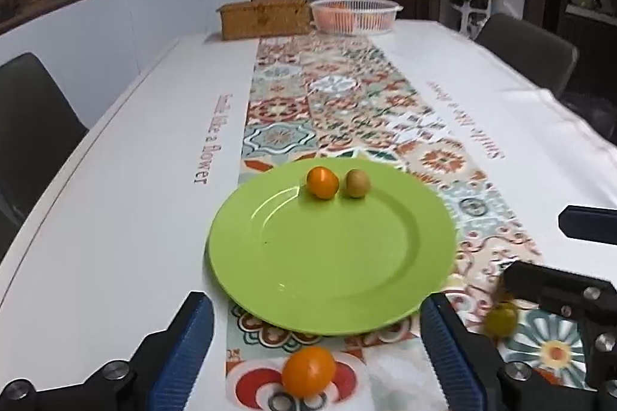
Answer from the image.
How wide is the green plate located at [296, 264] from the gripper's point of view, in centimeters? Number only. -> 21.7
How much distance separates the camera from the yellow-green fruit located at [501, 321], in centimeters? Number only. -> 23.9
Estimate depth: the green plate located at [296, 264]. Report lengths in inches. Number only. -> 12.4
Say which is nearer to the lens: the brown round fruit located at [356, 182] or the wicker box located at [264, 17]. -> brown round fruit
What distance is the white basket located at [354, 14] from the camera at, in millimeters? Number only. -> 928
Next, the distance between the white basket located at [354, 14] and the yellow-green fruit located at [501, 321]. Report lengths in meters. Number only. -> 0.923
